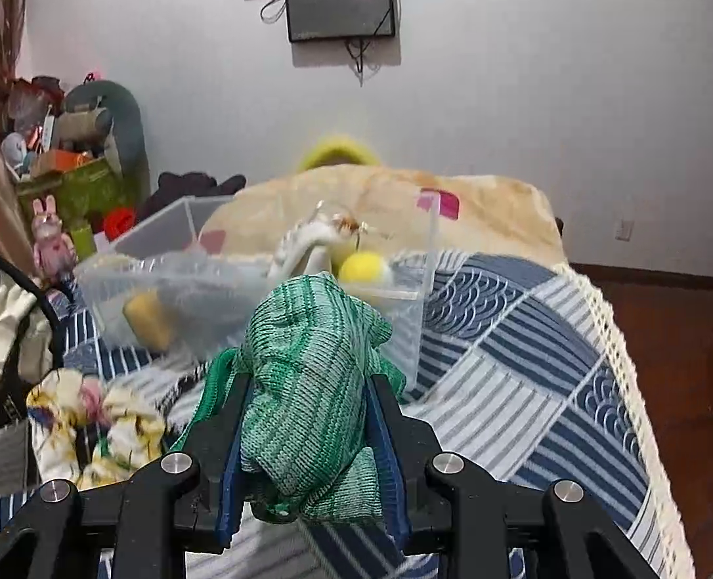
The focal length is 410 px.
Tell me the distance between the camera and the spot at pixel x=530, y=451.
The spot at pixel x=530, y=451 sits about 18.5 centimetres away.
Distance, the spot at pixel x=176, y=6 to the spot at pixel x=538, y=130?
Estimated: 156.7 centimetres.
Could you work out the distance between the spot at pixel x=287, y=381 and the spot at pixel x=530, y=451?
Somewhere around 15.4 centimetres.
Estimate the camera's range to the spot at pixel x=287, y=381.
9.3 centimetres from the camera.
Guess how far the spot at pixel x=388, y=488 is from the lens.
I'd estimate 7.6 centimetres.
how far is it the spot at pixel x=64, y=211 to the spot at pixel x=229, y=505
It comes to 175.5 centimetres.
